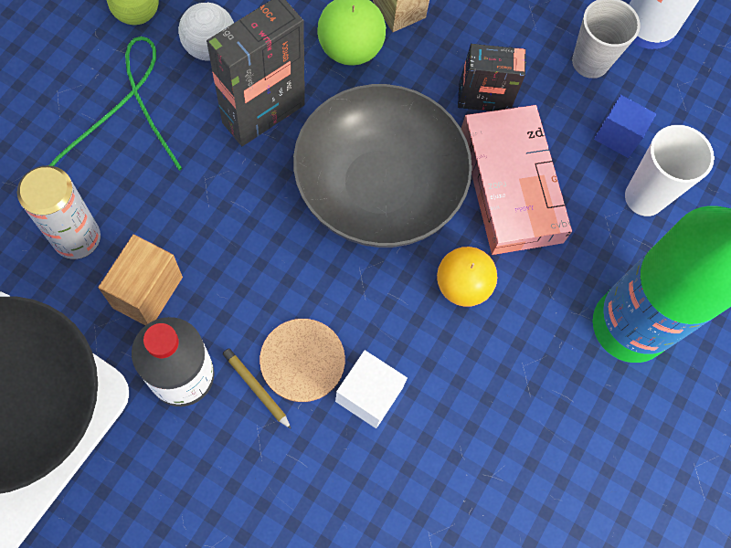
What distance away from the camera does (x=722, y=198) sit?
1.068 m

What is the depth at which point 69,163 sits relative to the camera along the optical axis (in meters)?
1.035

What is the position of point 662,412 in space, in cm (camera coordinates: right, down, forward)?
(32.4, 15.1, 97.8)

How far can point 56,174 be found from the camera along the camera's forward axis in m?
0.884

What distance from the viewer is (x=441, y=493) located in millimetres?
936

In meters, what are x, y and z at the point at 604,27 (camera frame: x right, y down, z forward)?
(0.290, -0.299, 1.092)

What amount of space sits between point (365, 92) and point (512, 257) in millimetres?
253

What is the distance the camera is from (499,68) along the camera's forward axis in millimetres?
1008

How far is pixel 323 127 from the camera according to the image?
40.77 inches

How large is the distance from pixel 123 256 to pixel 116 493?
243 millimetres

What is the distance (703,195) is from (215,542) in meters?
0.681

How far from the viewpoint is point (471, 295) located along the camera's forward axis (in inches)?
37.76

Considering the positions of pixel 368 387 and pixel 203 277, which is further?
pixel 203 277

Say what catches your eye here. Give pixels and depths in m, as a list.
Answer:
- cup (677, 161): 1.013 m
- block (141, 280): 0.916 m
- pen (256, 387): 0.951 m

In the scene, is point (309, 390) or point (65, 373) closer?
point (65, 373)

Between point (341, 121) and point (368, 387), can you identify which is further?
point (341, 121)

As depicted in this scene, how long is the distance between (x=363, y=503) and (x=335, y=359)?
0.507 feet

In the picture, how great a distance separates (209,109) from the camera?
106.8cm
